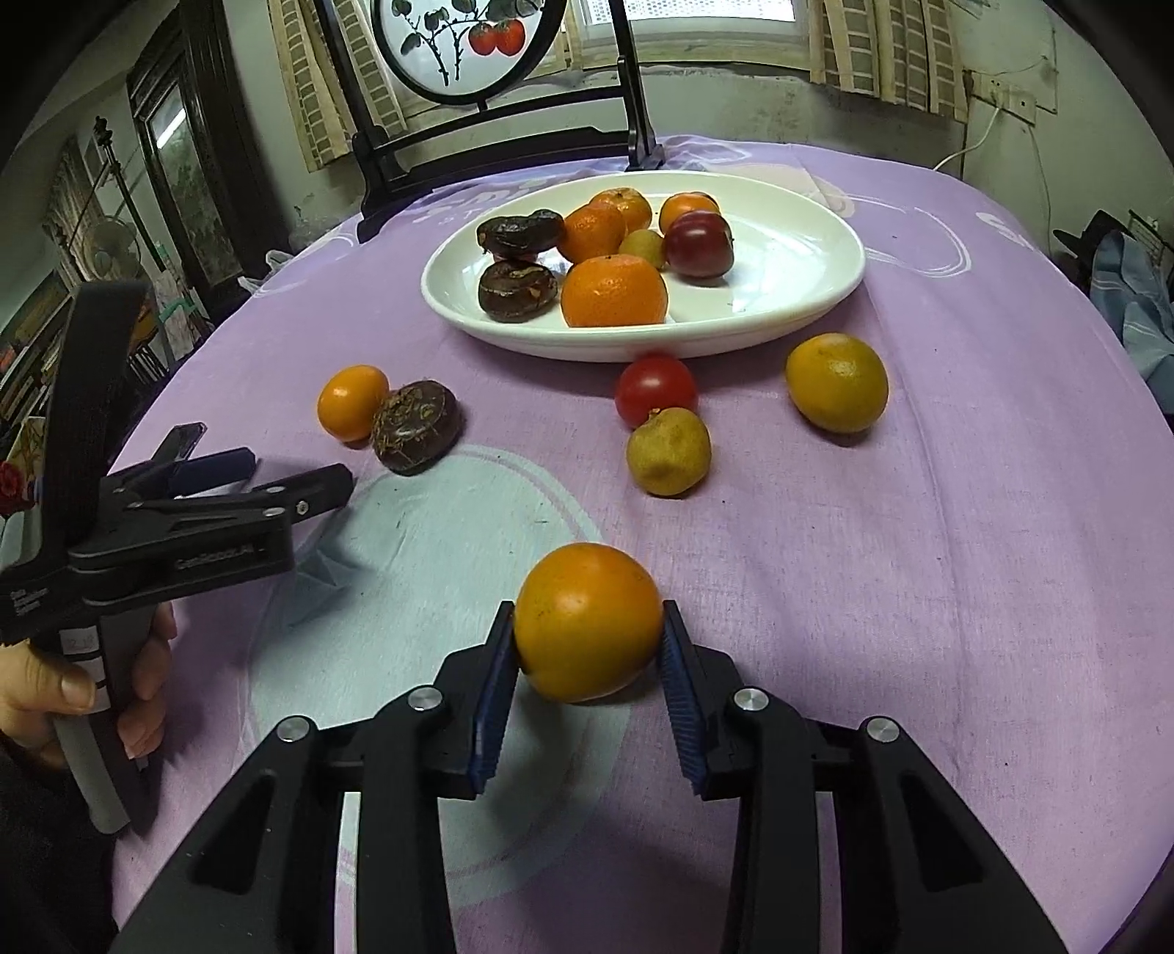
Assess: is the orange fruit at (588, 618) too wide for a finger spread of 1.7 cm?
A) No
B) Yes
B) Yes
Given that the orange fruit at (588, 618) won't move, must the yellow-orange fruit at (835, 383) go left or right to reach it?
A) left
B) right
A) left
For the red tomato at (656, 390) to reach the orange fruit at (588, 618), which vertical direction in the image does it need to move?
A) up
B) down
B) down
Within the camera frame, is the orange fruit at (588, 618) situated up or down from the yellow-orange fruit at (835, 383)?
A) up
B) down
B) down
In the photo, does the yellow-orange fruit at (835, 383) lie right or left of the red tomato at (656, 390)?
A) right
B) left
A) right
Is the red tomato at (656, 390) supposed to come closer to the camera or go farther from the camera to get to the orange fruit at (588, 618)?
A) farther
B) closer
B) closer
